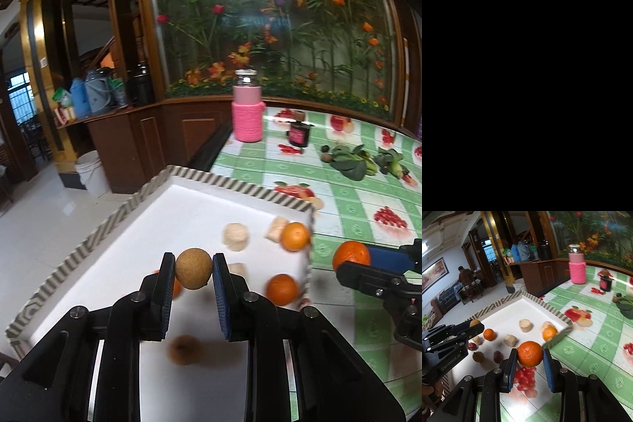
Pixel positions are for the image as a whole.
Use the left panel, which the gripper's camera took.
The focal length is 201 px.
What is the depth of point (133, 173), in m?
1.549
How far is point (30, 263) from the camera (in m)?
1.195
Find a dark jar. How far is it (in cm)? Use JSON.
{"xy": [298, 133], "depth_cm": 42.3}
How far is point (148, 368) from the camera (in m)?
0.132
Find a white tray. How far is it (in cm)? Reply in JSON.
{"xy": [163, 208], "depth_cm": 28.7}
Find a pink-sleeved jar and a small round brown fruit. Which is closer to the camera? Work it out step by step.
Pink-sleeved jar: at (247, 112), depth ~ 42.2 cm
Small round brown fruit: at (193, 268), depth ~ 10.8 cm
Compare the depths: 10.8 < 42.2
Closer: small round brown fruit
